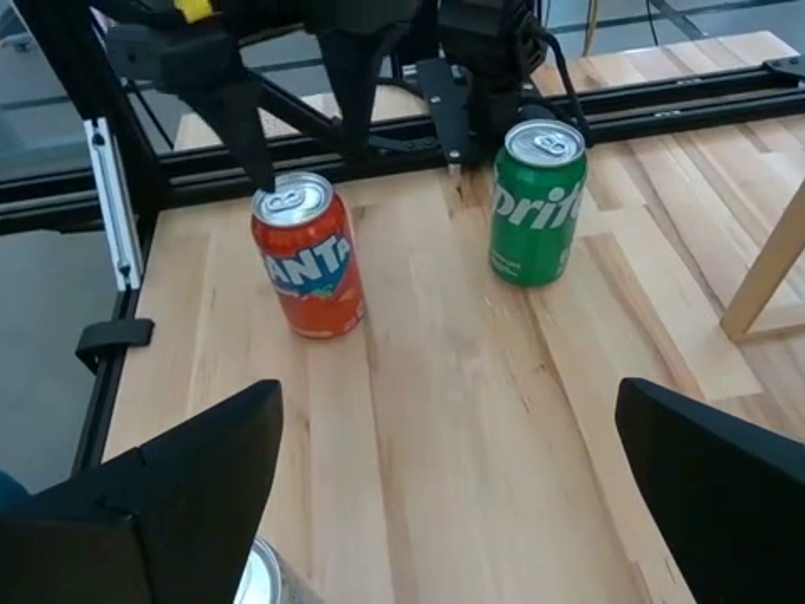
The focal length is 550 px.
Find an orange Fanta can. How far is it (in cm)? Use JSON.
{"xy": [311, 254], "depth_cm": 36.2}
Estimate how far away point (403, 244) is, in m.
0.500
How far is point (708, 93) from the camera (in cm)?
60.1
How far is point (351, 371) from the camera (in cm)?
41.6
